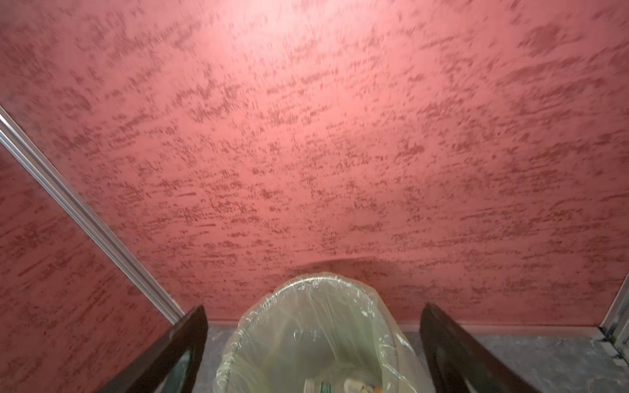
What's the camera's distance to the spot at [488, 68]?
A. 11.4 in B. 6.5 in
A
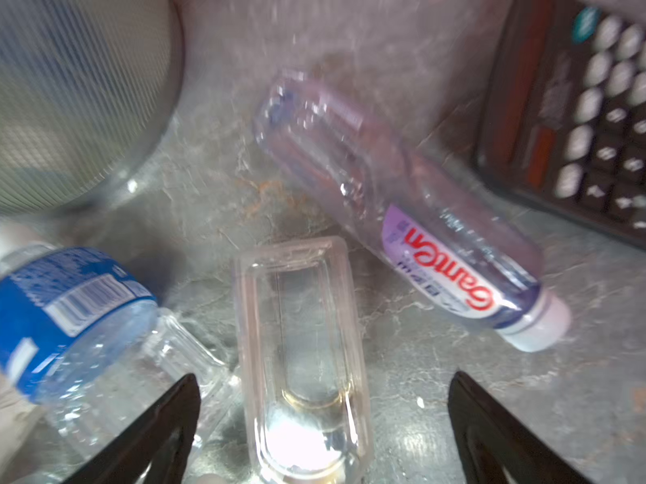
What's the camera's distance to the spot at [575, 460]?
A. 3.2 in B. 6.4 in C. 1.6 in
B
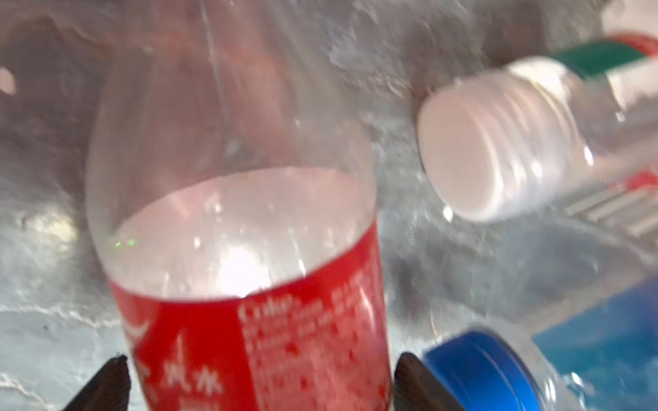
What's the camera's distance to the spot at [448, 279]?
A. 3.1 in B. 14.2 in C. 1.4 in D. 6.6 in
D
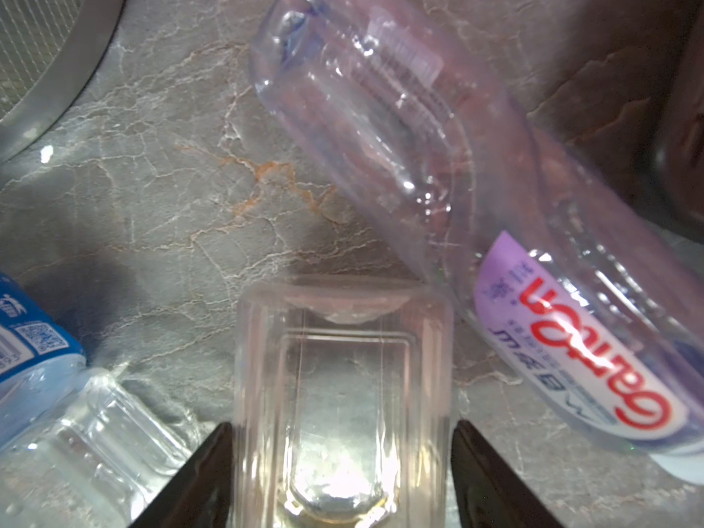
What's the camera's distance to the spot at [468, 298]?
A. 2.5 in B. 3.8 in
B
